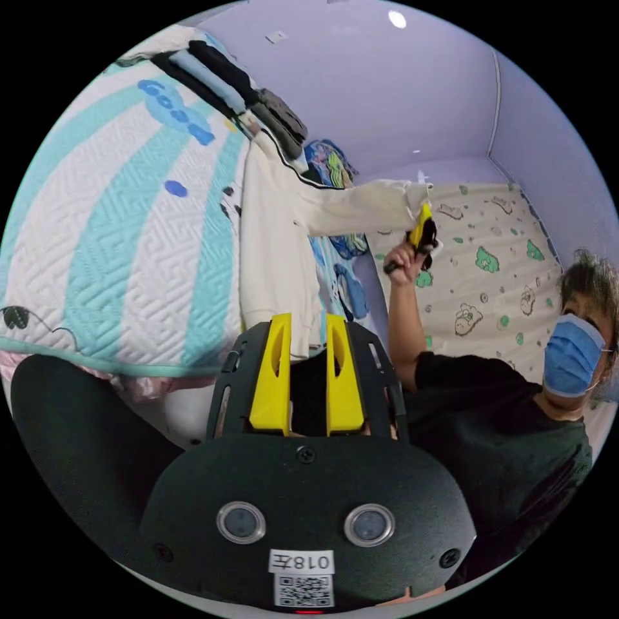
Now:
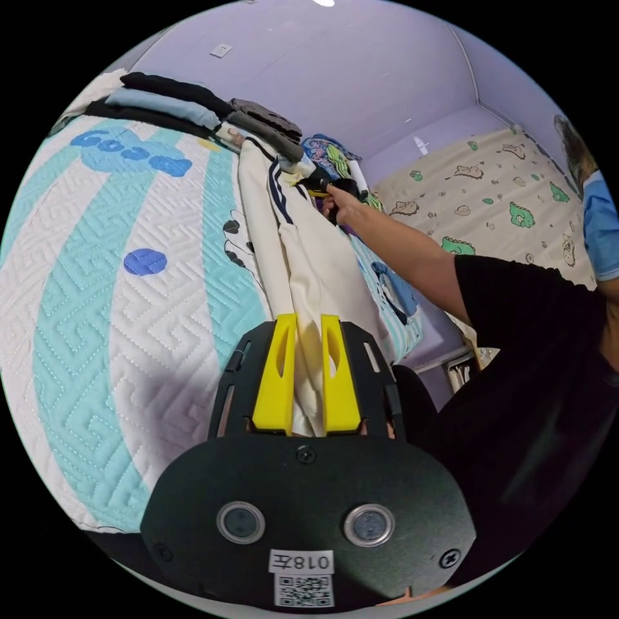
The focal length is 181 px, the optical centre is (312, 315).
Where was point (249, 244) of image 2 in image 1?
[238, 208]
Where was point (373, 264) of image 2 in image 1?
[335, 265]
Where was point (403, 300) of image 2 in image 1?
[354, 303]
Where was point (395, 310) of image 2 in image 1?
[344, 308]
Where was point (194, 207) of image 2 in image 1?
[208, 170]
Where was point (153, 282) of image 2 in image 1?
[177, 201]
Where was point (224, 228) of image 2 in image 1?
[223, 190]
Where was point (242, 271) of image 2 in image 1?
[226, 220]
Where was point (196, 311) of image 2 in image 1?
[195, 226]
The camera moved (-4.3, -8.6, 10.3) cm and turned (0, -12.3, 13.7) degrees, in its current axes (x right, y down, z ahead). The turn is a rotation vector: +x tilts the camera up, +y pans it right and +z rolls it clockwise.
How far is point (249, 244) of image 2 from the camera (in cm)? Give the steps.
Same point in image 1: (238, 208)
Lens distortion: too large to triangulate
Depth by eye ≈ 25.2 cm
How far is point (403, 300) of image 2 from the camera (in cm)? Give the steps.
Same point in image 1: (354, 303)
Lens distortion: too large to triangulate
Depth by eye ≈ 90.1 cm
